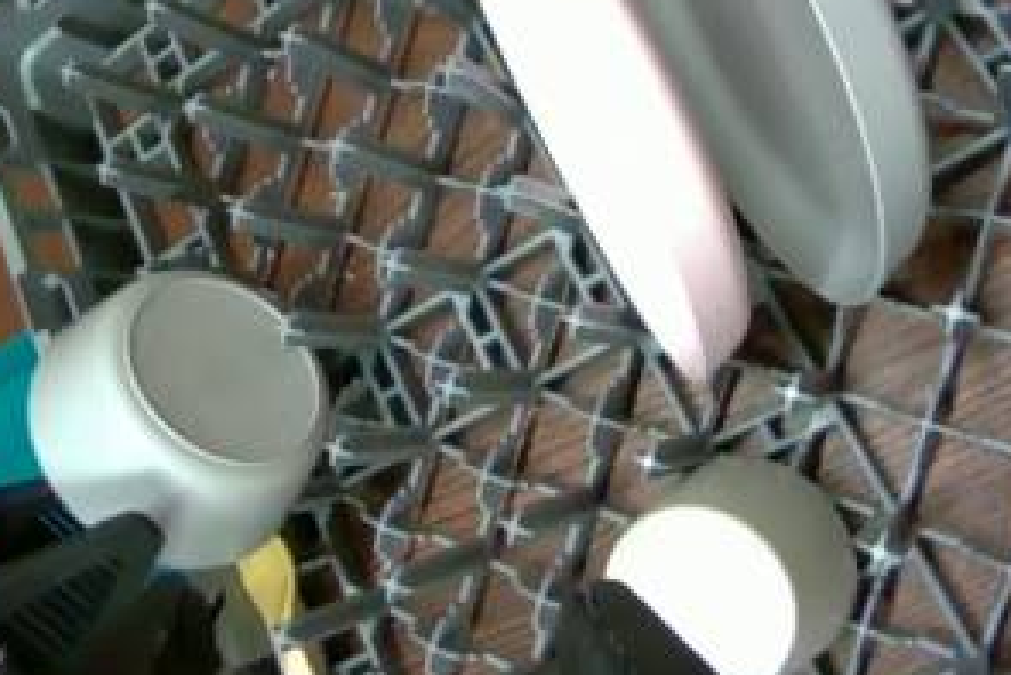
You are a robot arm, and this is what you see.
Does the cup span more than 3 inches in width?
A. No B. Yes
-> B. Yes
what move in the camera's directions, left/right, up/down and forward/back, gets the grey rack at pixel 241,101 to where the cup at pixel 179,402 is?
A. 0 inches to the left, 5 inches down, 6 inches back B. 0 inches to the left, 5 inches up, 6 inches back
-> A. 0 inches to the left, 5 inches down, 6 inches back
